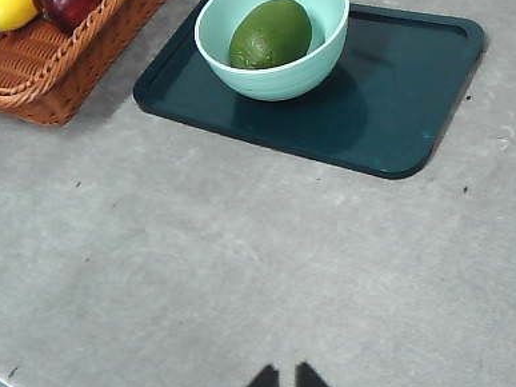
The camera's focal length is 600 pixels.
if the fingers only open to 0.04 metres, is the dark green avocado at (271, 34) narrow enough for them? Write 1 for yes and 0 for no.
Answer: 0
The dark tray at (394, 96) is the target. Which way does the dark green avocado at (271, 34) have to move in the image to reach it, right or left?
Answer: right
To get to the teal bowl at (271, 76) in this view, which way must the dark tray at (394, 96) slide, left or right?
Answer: left
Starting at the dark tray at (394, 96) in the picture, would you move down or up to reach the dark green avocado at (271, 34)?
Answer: up
